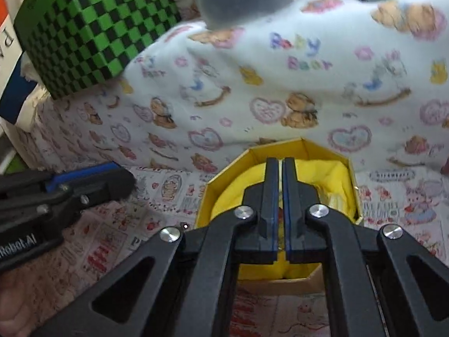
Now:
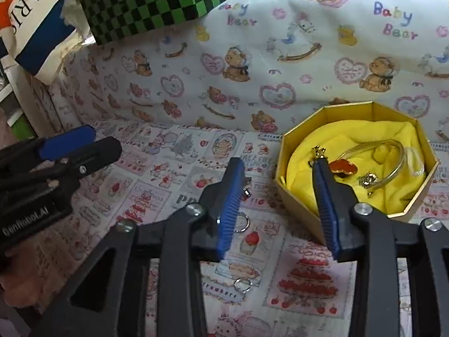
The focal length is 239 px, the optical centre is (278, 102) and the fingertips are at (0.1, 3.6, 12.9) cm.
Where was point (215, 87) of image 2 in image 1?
[152, 133]
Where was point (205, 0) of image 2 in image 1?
[119, 57]
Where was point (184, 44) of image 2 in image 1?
[116, 97]
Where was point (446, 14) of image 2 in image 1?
[368, 31]
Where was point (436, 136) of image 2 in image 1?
[389, 164]
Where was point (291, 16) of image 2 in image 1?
[193, 63]
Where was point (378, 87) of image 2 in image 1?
[304, 123]
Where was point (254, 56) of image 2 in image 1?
[173, 104]
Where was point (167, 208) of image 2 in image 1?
[124, 249]
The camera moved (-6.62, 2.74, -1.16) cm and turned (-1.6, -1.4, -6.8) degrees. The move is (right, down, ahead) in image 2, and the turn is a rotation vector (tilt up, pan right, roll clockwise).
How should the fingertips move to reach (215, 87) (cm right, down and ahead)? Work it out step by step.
Same point in image 1: (152, 133)
Lens distortion: too large to triangulate
Depth: about 24.7 cm
Right of the camera: about -6.8 cm
Down from the camera: about -1.7 cm
From the fingertips = (right, down, depth) - fingertips = (-6.8, -1.7, 24.7) - (0.1, 3.6, 12.9) = (-6.9, -5.3, 11.8) cm
Between the fingers? no
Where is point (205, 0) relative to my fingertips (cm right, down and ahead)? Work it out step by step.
Same point in image 1: (119, 57)
Lens distortion: too large to triangulate
Depth: about 18.5 cm
Right of the camera: about -6.3 cm
Down from the camera: about -8.7 cm
From the fingertips = (right, down, depth) - fingertips = (-6.3, -8.7, 18.5) - (0.1, 3.6, 12.9) = (-6.4, -12.3, 5.6) cm
Between the fingers? no
